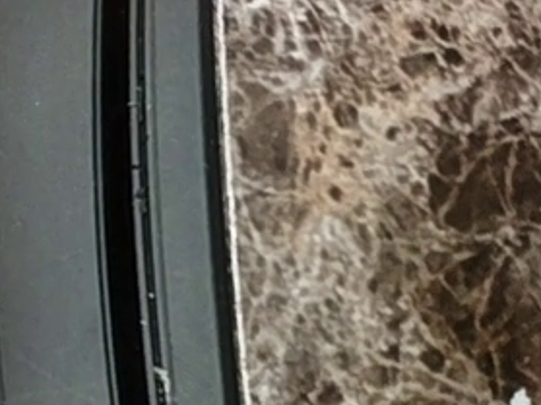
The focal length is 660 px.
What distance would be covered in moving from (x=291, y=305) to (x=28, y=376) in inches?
1.72

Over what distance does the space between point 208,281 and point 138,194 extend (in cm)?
1.7

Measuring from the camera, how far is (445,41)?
0.324 ft

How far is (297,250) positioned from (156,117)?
3.0cm

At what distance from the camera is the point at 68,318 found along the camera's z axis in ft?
0.325

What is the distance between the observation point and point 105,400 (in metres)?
0.096

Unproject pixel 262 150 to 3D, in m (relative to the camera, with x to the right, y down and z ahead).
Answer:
(-0.001, -0.008, 0.100)

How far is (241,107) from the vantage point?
101mm

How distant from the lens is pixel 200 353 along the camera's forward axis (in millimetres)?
96

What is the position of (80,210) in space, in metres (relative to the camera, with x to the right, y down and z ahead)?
(-0.030, 0.001, 0.101)

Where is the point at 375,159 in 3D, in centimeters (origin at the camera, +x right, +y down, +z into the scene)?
(1.5, -0.6, 9.7)

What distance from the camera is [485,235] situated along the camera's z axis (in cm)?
9.3

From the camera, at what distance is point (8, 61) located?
0.108 metres

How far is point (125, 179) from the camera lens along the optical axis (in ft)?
0.333

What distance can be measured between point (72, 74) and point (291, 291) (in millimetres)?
50

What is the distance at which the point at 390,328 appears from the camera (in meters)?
0.093

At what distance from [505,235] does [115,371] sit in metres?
0.062
